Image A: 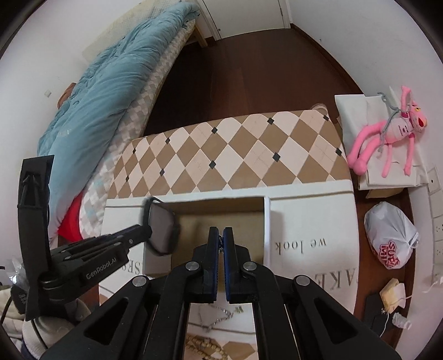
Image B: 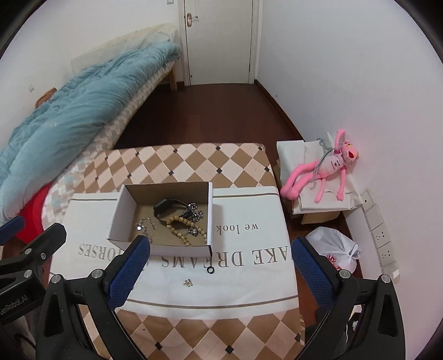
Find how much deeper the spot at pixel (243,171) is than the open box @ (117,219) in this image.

14.6 centimetres.

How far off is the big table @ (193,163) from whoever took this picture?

43.5 centimetres.

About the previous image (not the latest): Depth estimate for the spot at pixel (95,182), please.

41.4 centimetres.

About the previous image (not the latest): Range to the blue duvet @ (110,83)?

42.1 centimetres.

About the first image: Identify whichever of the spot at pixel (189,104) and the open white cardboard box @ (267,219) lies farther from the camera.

The spot at pixel (189,104).

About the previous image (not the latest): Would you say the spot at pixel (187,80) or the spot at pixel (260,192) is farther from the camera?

The spot at pixel (187,80).

